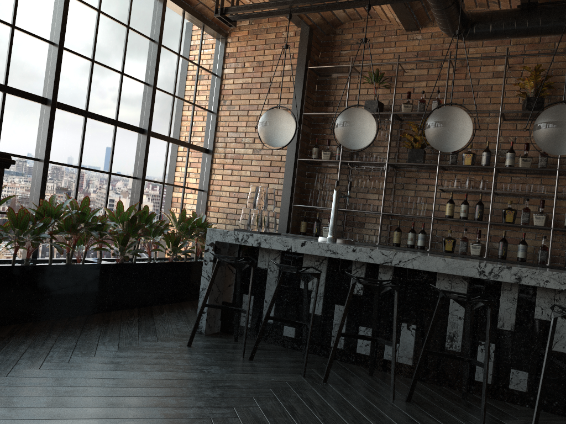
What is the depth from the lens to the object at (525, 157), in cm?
500.9
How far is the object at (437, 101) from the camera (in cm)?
548.3
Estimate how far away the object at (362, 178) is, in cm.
572.6
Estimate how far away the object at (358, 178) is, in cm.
592.3
